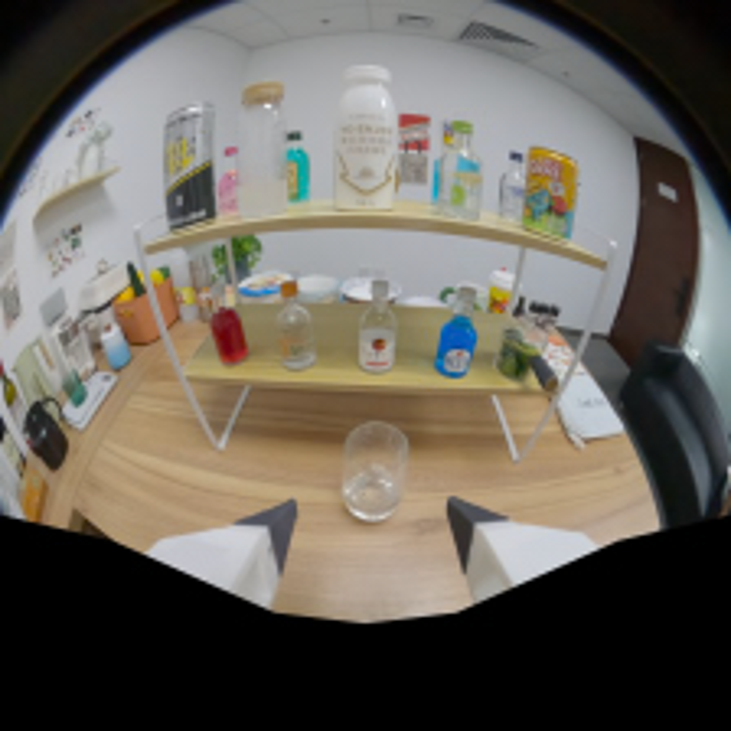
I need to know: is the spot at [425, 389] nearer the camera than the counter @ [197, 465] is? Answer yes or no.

yes

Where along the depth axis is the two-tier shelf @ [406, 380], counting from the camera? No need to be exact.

304 millimetres

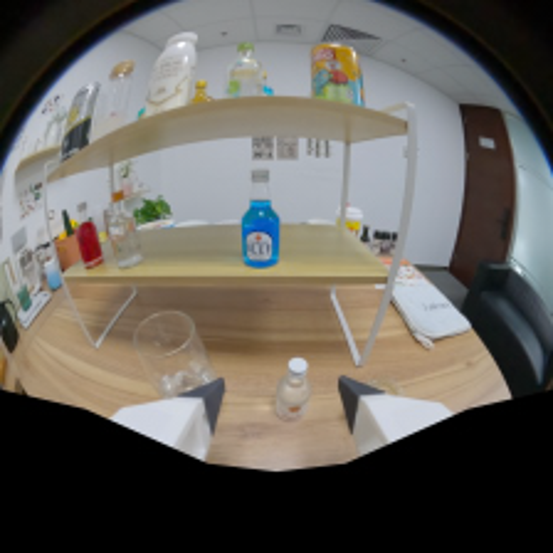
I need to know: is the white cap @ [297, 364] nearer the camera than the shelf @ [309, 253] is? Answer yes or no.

yes

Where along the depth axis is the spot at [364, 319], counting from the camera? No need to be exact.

393 millimetres

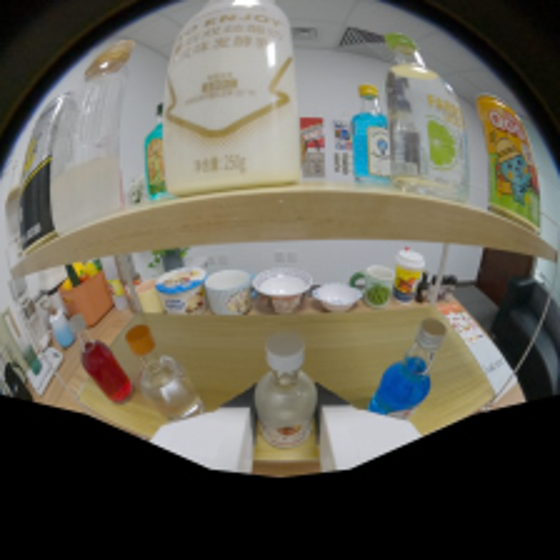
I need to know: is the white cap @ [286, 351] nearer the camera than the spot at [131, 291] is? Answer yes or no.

yes

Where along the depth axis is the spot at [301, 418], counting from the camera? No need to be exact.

105 millimetres

